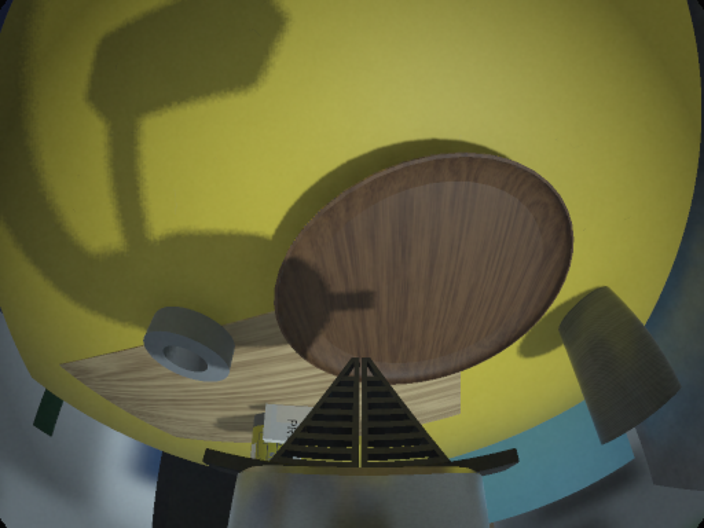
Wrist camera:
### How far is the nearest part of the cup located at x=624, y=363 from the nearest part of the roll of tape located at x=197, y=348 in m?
0.256 m

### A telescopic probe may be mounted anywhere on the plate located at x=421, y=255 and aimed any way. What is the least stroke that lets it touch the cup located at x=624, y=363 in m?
0.059 m

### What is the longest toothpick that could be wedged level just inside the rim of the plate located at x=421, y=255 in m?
0.162 m

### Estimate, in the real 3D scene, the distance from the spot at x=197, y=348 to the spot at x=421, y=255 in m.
0.133 m

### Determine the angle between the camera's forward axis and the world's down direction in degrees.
40°

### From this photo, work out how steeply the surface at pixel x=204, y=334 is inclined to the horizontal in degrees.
89°

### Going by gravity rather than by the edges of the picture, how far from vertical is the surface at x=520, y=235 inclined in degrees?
90°

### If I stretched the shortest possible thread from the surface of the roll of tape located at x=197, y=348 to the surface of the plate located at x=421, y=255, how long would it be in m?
0.043 m

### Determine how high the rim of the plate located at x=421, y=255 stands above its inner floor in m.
0.010 m

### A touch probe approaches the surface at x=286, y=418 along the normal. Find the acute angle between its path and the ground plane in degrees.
0°

